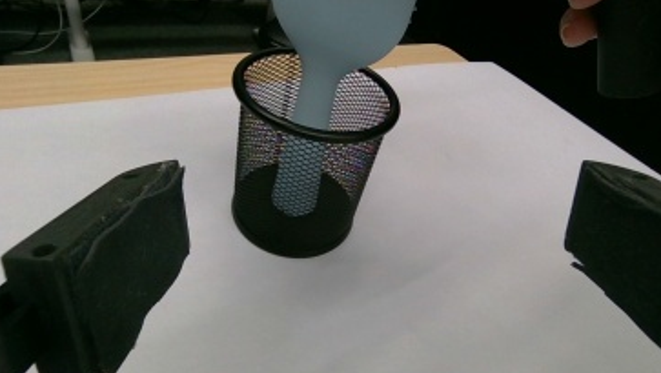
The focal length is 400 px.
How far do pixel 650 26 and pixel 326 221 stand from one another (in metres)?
0.174

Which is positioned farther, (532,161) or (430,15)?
(430,15)

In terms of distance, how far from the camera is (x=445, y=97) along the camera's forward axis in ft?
1.469

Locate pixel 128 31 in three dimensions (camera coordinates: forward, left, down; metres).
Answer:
(1.621, 0.817, -0.629)

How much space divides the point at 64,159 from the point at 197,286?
0.134 meters

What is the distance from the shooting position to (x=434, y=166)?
13.68 inches

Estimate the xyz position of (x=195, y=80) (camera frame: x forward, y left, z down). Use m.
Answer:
(0.401, 0.135, -0.106)

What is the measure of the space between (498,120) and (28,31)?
1.737 m

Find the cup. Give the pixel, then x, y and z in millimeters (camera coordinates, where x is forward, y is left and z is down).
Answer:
(314, 170), at (200, 8, -8)

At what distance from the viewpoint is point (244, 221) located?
24.5 centimetres

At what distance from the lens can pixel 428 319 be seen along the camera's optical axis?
0.773 feet

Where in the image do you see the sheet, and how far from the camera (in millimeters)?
(476, 257), 280 millimeters

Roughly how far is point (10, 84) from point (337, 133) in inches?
12.49

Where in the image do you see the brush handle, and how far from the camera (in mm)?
(314, 104), 212 mm

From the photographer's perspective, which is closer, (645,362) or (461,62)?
(645,362)

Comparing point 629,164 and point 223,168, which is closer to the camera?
point 223,168

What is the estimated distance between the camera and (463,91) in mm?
469

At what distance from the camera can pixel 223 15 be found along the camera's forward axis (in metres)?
1.915

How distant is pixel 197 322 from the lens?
8.15 inches

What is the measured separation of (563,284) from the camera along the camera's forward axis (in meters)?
0.278
